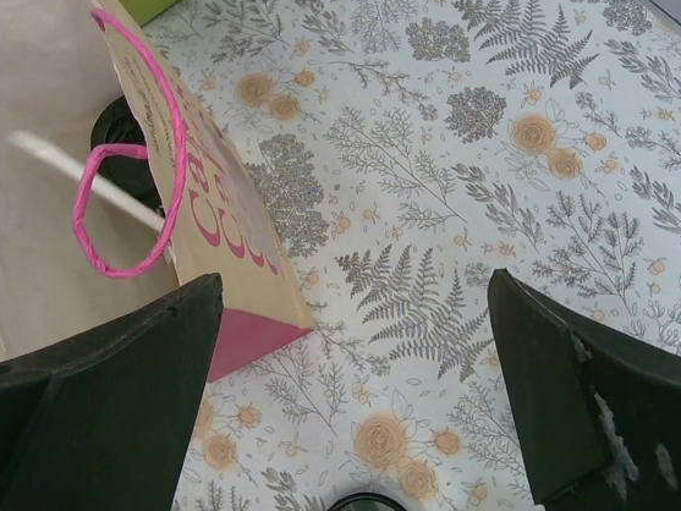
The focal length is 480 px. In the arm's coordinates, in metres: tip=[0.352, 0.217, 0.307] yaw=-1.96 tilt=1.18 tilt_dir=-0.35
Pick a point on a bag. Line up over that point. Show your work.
Bag: at (39, 73)
Spot straight below the gripper: (395, 341)
Offset right in the image: about -0.220 m
Offset up in the image: about 0.159 m
Image right, in the arm's axes = (cos(yaw), sin(yaw)) = (cos(-1.96), sin(-1.96)) = (-0.379, -0.925)
Image up, in the arm's axes = (-sin(yaw), cos(yaw)) = (0.925, -0.379)
Move = offset right * image right + offset up * image up = -0.220 * (-0.379, -0.925) + 0.159 * (0.925, -0.379) = (0.230, 0.143) m
New position = tip + move = (0.352, 0.217) + (0.230, 0.143) = (0.582, 0.360) m
Distance to move = sqrt(0.230^2 + 0.143^2) = 0.271 m
Lined up already (within 0.02 m)? 0.271 >= 0.02, so no
